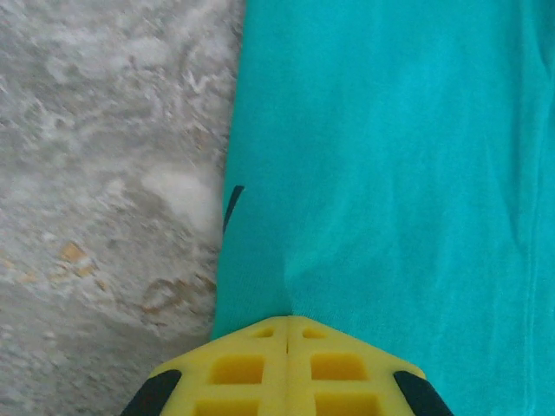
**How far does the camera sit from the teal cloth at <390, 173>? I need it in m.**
About 0.111 m.

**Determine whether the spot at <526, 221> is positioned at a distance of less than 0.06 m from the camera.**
no

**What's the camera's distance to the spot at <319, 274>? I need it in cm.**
10.0 cm.

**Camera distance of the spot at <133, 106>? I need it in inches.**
I'd estimate 3.4 in.

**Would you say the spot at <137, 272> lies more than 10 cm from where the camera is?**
no

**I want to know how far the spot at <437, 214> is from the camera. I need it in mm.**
The depth is 116 mm.

